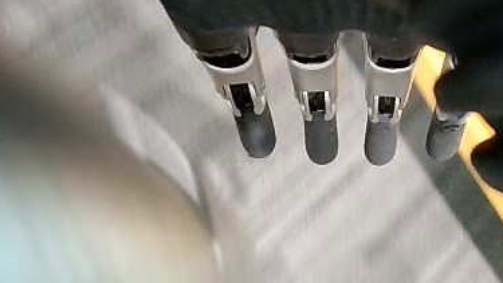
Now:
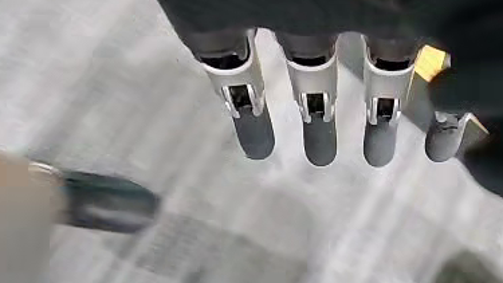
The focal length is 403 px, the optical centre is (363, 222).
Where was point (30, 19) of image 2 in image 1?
[152, 35]
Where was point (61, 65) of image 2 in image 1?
[166, 80]
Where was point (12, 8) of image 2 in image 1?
[140, 22]
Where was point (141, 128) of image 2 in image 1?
[216, 151]
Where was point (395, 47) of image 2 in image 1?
on the gripper
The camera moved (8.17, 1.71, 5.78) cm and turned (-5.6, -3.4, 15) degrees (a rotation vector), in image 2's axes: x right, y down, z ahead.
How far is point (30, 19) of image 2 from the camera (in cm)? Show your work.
Same point in image 1: (152, 35)
Lens distortion: small
Corrected for the turn = (152, 35) rotated by (5.6, 3.4, -15) degrees = (127, 52)
Shift in x = 127 − 30 = 97 px
Pixels from centre = 127 − 363 = -236 px
Depth = (focal length × move right − pixels from centre × move ahead) ÷ shift = (403 × 8.17 − (-236) × 5.78) ÷ 97 = (3292.51 − (-1364.08)) ÷ 97 = 4656.59 ÷ 97 = 48.0 cm
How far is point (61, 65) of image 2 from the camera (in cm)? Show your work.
Same point in image 1: (166, 80)
Lens distortion: small
Corrected for the turn = (166, 80) rotated by (5.6, 3.4, -15) degrees = (154, 93)
Shift in x = 154 − 61 = 93 px
Pixels from centre = 154 − 363 = -209 px
Depth = (focal length × move right − pixels from centre × move ahead) ÷ shift = (403 × 8.17 − (-209) × 5.78) ÷ 93 = (3292.51 − (-1208.02)) ÷ 93 = 4500.53 ÷ 93 = 48.4 cm
